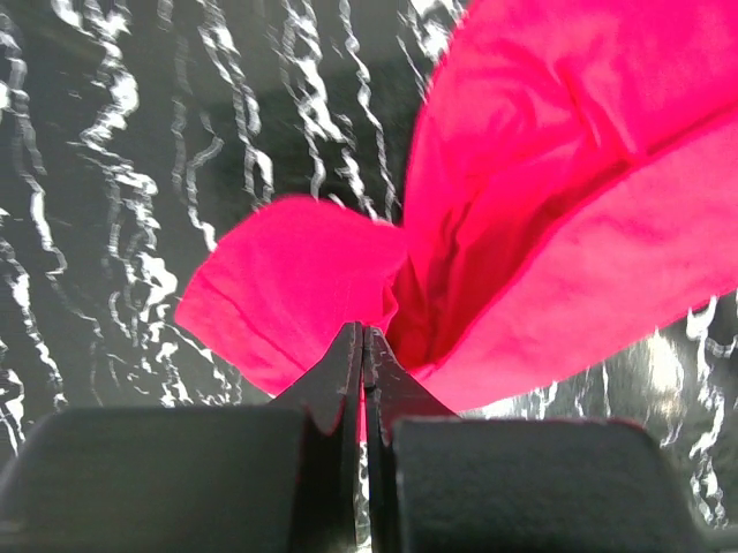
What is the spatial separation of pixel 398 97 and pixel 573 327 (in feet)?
0.726

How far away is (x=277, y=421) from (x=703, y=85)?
410 mm

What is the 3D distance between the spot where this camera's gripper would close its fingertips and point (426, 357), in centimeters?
19.3

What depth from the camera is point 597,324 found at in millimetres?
343

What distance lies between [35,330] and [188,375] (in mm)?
143

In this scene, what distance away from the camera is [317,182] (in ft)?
1.173

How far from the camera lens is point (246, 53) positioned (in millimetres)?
347

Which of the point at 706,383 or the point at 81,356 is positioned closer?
the point at 706,383

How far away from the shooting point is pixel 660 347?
35.8 centimetres

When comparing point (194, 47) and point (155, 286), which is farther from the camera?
point (155, 286)

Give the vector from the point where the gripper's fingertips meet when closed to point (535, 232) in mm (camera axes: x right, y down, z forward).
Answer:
(125, -55, 185)

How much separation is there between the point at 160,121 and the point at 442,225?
0.239m

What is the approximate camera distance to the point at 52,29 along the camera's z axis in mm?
354

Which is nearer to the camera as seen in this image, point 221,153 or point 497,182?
point 497,182

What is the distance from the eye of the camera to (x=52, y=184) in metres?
0.372

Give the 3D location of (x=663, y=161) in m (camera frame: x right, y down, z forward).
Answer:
(0.215, -0.087, 0.326)

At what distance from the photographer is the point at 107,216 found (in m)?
0.373

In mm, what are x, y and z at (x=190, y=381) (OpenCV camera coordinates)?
(-157, 88, 390)

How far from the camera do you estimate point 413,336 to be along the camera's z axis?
1.111 feet

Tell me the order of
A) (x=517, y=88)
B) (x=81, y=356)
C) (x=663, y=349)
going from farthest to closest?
(x=81, y=356) > (x=663, y=349) > (x=517, y=88)

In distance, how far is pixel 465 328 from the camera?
330 millimetres

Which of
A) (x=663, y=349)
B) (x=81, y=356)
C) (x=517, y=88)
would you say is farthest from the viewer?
(x=81, y=356)

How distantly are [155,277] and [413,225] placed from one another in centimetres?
22.1

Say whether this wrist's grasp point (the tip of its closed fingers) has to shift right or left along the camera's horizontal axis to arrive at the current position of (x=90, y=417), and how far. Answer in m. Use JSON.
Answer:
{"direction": "left", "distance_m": 0.019}

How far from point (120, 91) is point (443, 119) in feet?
0.847

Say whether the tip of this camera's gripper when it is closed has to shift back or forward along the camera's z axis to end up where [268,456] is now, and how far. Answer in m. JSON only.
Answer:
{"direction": "back", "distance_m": 0.117}

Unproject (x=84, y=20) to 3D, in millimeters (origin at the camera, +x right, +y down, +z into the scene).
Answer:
(-226, -206, 351)
